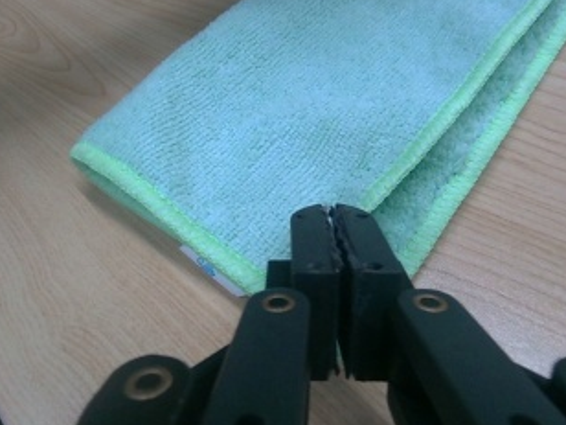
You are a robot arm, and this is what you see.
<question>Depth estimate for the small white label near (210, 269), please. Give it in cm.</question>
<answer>10.9 centimetres</answer>
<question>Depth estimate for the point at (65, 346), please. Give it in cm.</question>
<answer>12.2 centimetres</answer>
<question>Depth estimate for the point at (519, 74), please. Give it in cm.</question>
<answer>14.2 centimetres</answer>
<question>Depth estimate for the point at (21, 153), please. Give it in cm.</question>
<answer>18.4 centimetres</answer>
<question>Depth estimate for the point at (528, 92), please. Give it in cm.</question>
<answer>14.0 centimetres</answer>
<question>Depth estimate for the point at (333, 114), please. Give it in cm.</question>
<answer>13.5 centimetres</answer>
